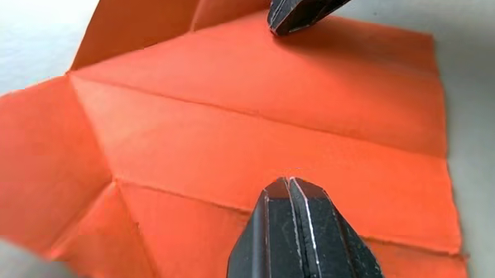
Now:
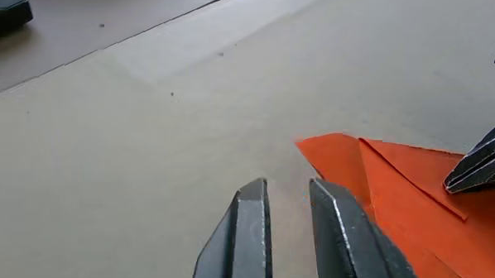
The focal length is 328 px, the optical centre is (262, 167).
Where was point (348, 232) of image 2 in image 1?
on the gripper
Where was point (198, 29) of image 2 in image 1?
out of view
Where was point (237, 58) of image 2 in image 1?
out of view
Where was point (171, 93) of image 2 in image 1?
out of view
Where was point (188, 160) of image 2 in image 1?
out of view
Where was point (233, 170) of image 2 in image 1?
out of view
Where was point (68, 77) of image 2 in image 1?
out of view
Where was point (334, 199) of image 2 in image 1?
on the gripper
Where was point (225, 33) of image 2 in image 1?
out of view
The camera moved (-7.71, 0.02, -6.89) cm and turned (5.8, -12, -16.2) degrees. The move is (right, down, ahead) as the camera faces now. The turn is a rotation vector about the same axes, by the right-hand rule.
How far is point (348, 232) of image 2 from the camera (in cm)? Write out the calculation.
Same point in image 1: it moves with the camera, so can't triangulate
Depth by eye: about 6.8 cm
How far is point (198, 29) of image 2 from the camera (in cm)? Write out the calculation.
Same point in image 1: out of view, so can't triangulate
Depth by eye: about 26.6 cm
